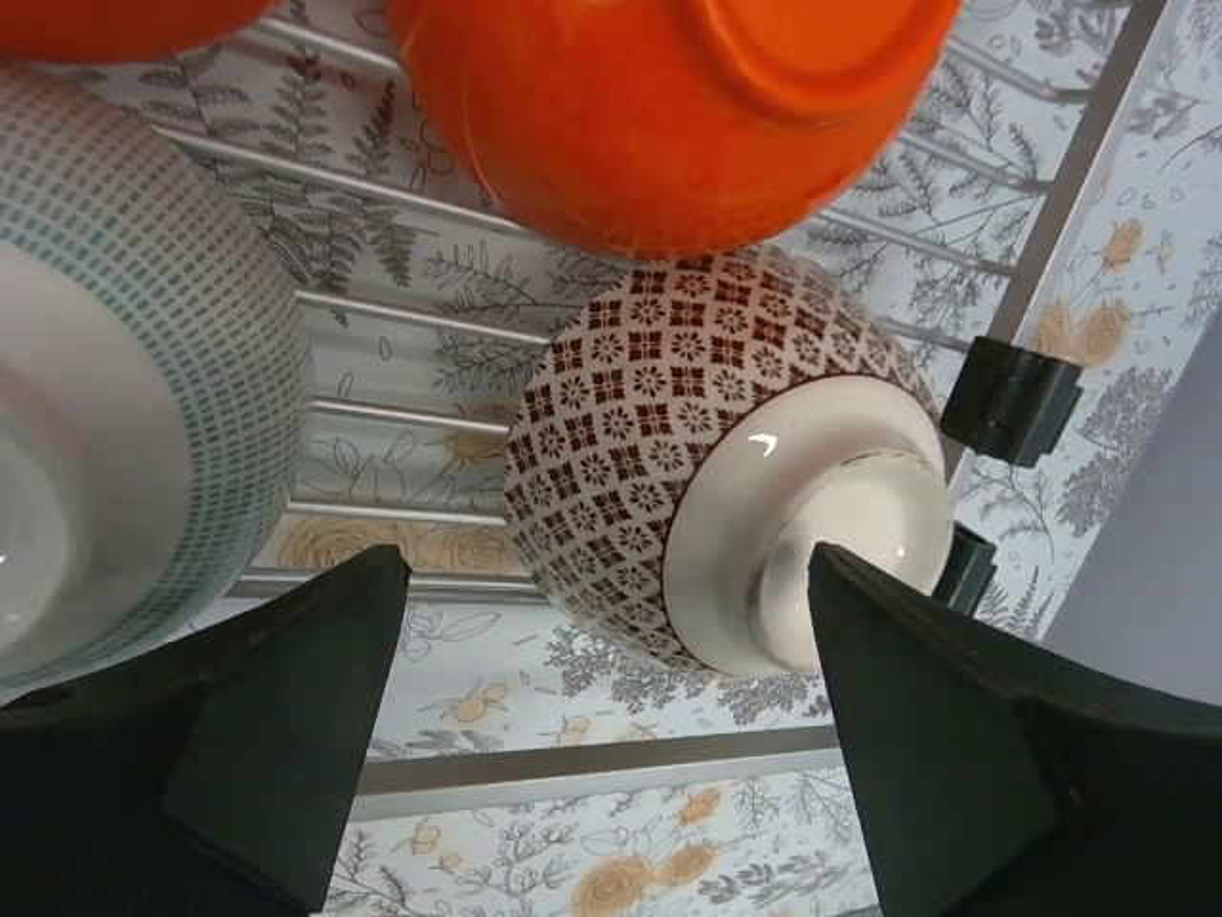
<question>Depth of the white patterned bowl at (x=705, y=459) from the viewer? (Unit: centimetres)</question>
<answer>Roughly 13.0 centimetres</answer>
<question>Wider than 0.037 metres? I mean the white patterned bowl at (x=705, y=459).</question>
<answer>Yes</answer>
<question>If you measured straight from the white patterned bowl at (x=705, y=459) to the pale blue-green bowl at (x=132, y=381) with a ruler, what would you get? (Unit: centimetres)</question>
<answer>Roughly 8.8 centimetres</answer>
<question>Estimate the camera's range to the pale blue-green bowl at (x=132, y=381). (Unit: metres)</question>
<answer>Roughly 0.104 metres</answer>
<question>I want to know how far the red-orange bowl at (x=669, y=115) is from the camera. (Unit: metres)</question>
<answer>Roughly 0.114 metres</answer>
